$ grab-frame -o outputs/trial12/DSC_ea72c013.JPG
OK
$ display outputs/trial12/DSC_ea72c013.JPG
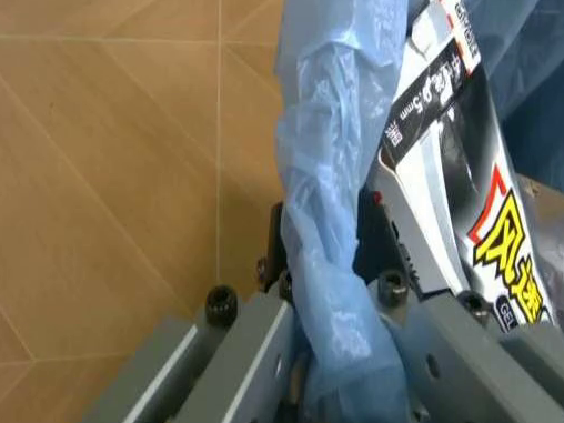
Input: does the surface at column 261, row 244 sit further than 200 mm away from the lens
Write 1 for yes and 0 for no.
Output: 1
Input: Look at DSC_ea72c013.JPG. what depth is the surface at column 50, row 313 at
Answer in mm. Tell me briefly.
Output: Roughly 434 mm from the viewpoint.
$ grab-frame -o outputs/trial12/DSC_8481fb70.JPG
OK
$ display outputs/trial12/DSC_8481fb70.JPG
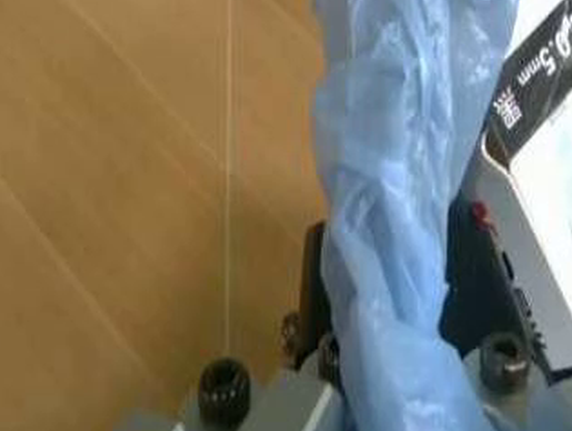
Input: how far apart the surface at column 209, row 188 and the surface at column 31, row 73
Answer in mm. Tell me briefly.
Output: roughly 191 mm
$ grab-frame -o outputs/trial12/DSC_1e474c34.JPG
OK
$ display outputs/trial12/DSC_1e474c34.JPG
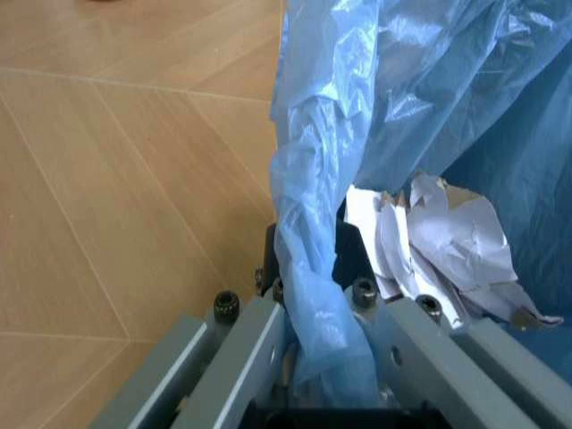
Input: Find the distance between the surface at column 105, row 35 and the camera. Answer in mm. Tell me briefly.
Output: 674 mm.
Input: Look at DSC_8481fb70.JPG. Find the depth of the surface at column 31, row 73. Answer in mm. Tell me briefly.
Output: Its depth is about 570 mm.
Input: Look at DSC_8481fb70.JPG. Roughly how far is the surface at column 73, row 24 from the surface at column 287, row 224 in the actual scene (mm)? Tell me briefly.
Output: The distance is about 267 mm.
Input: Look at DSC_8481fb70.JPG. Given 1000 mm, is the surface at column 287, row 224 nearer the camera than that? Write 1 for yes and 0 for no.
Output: 1
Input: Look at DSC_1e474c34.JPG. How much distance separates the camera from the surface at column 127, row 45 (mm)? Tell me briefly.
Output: Close to 669 mm.
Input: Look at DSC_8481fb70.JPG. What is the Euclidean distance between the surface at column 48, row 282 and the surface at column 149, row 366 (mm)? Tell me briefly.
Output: Best guess: 100 mm.
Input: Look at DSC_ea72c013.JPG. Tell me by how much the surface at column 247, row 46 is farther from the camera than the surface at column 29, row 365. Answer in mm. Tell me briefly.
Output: About 223 mm further away.
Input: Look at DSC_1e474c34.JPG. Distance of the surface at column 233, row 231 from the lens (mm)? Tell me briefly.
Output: 505 mm.
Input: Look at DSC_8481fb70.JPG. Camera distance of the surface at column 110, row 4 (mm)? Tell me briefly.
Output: Looks like 611 mm.
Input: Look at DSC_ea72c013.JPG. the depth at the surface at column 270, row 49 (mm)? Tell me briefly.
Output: It's 638 mm away.
